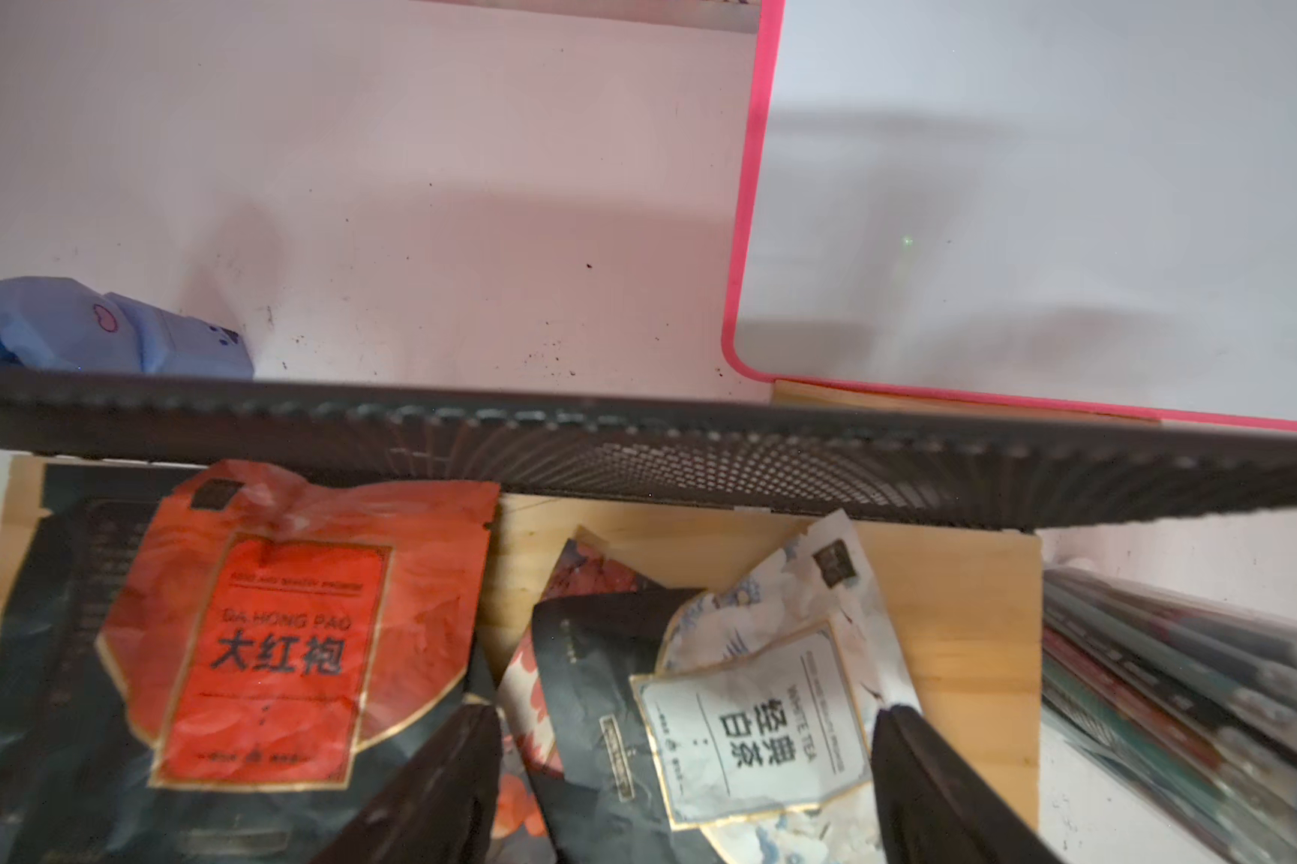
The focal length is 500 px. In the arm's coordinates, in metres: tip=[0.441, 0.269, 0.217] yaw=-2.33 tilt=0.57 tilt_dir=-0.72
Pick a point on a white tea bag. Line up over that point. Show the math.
White tea bag: at (764, 732)
Going straight down, the gripper lands at: (706, 697)
Gap right in the image: about 0.013 m
Gap up in the image: about -0.007 m
Image right, in the arm's axes = (cos(yaw), sin(yaw)) = (cos(-2.33), sin(-2.33)) = (-0.688, -0.725)
Image up, in the arm's axes = (-sin(yaw), cos(yaw)) = (0.725, -0.688)
Move = gap right * image right + gap up * image up = 0.013 * (-0.688, -0.725) + (-0.007) * (0.725, -0.688) = (-0.014, -0.005) m
Target = tip + move = (0.441, 0.269) + (-0.014, -0.005) = (0.427, 0.264) m
Length of the move = sqrt((-0.014)^2 + (-0.005)^2) = 0.015 m
Lined up before the move (within 0.02 m)? 0.015 < 0.02, so yes
